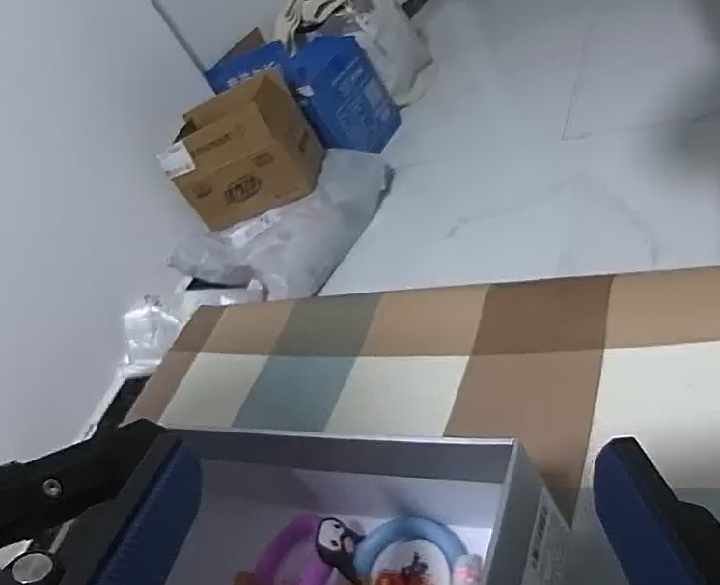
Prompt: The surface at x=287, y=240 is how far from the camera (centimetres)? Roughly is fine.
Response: 108cm

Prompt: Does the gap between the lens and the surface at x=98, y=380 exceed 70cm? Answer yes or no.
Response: yes

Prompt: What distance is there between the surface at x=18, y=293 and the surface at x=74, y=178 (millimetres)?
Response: 250mm

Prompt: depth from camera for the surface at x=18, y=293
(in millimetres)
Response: 958mm

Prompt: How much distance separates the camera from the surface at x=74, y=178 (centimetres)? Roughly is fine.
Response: 105cm

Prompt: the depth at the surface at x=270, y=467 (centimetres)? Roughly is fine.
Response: 22cm

